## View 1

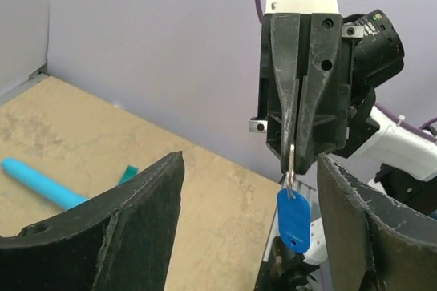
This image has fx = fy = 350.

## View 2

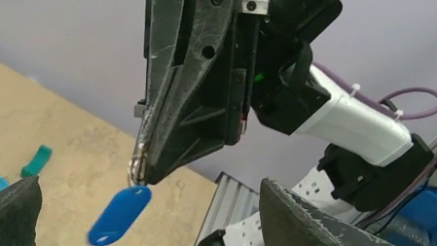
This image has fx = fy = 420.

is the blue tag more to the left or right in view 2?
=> left
